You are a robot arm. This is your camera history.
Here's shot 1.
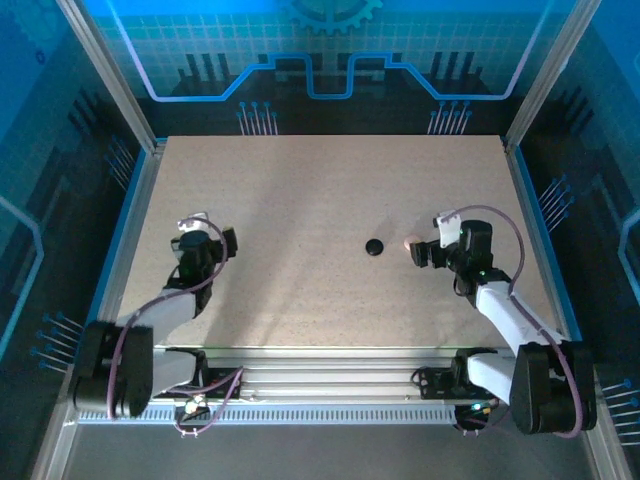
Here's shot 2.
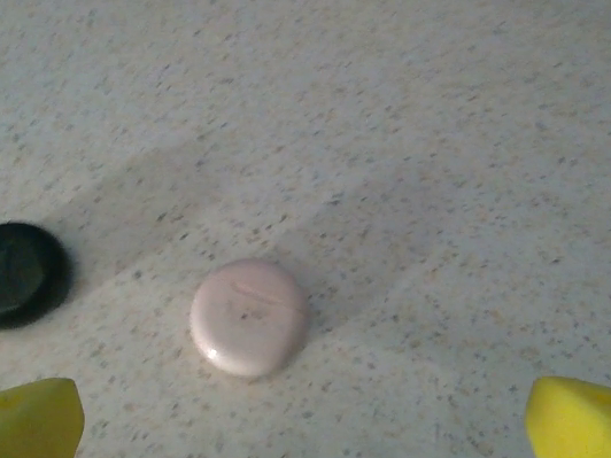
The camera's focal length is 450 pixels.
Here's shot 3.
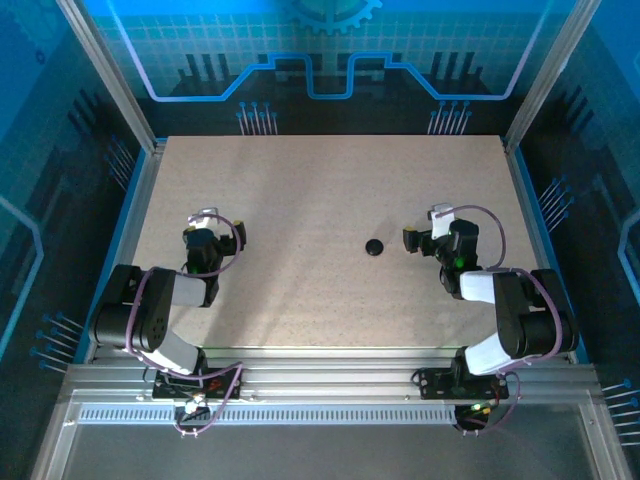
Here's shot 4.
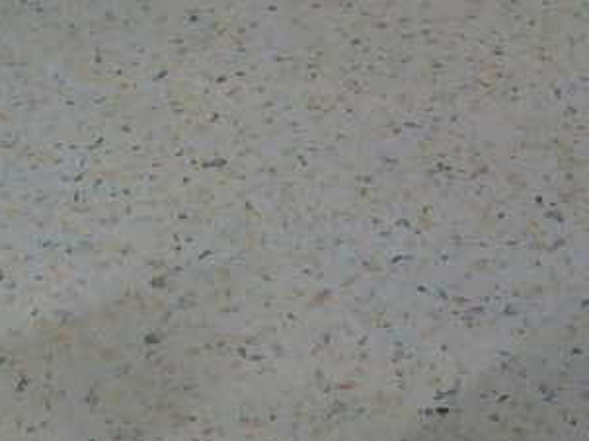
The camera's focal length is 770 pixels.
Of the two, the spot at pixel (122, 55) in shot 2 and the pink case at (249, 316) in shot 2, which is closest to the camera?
the pink case at (249, 316) in shot 2
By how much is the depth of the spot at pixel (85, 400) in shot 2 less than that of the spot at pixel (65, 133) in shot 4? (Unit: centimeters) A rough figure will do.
7 cm
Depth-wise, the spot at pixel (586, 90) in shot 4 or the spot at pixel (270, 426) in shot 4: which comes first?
the spot at pixel (270, 426) in shot 4
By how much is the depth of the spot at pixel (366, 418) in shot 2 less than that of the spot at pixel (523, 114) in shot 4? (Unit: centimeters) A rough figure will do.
5 cm
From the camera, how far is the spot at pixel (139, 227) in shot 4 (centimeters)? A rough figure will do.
22 cm
